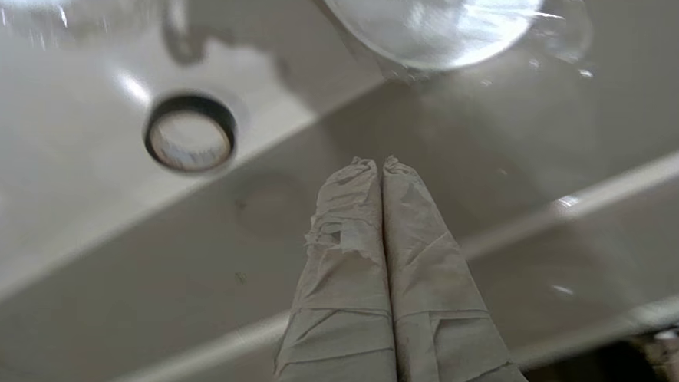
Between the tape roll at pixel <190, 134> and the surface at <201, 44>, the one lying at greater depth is the tape roll at pixel <190, 134>.
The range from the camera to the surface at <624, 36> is 27.8 centimetres.
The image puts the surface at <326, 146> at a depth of 34.6 centimetres.
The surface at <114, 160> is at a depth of 34.3 centimetres.
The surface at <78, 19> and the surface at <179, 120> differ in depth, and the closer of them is the surface at <78, 19>.
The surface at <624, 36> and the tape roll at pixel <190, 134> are 27.2 centimetres apart.
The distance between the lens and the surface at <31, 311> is 42.6 centimetres.
